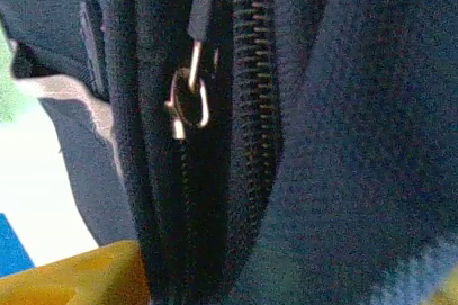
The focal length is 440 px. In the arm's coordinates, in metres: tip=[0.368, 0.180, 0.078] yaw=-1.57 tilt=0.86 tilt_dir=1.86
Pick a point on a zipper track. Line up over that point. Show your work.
Zipper track: at (249, 37)
Spot straight below the gripper: (270, 261)
Offset right in the image ≈ -0.014 m
Offset up in the image ≈ 0.047 m
Image right, in the arm's axes = (cos(yaw), sin(yaw)) = (cos(-1.57), sin(-1.57)) = (0.001, -1.000)
Image up, in the arm's axes = (-sin(yaw), cos(yaw)) = (1.000, 0.001)
Move = offset right × image right + offset up × image up = -0.014 × (0.001, -1.000) + 0.047 × (1.000, 0.001) = (0.047, 0.014) m
Target = tip + move = (0.368, 0.180) + (0.047, 0.014) = (0.415, 0.194) m
Length of the move = √(0.047² + 0.014²) = 0.049 m
Lined up before the move (within 0.02 m)? 0.049 ≥ 0.02, so no
